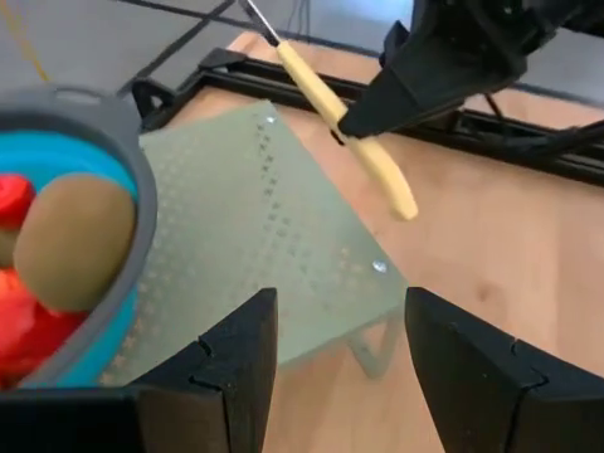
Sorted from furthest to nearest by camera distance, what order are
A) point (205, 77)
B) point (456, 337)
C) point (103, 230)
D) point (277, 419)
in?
point (205, 77)
point (277, 419)
point (103, 230)
point (456, 337)

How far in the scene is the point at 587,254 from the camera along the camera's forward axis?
0.460 metres

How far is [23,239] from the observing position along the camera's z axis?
0.175 metres

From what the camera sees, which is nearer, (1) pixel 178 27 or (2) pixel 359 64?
(2) pixel 359 64

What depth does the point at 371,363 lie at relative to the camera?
14.84 inches

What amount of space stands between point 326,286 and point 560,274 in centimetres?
32.7

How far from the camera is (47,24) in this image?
103.51 inches

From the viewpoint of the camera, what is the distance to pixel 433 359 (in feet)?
0.286

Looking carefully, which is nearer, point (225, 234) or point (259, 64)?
point (225, 234)

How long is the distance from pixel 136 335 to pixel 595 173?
1.873ft

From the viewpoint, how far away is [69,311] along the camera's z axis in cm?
17.5

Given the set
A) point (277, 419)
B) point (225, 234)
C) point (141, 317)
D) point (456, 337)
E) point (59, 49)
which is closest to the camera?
point (456, 337)

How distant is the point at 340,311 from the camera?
24.3 centimetres

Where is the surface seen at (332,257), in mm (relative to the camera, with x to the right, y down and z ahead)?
(20, 20, 267)

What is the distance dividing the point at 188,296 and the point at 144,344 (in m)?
0.037

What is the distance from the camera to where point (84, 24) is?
2634 millimetres

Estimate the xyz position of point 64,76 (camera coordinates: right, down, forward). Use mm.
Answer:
(-1322, -837, 2252)

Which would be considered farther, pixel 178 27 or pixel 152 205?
pixel 178 27

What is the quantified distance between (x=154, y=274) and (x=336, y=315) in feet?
0.384

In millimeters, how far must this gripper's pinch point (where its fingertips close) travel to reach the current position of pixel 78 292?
121

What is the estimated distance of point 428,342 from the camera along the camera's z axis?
0.292 ft

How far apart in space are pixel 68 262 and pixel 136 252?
0.092 feet

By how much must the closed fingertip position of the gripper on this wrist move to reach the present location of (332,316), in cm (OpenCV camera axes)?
(0.8, 3.3, 13.2)

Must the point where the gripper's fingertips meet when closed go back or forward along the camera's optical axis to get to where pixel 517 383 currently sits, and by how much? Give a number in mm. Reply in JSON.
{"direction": "back", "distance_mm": 50}

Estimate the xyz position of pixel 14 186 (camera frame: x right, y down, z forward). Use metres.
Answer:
(-0.146, -0.020, 0.204)

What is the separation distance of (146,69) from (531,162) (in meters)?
2.250

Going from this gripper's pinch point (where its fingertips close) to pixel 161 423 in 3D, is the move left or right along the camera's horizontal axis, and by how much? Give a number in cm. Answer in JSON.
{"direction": "left", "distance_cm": 2.4}
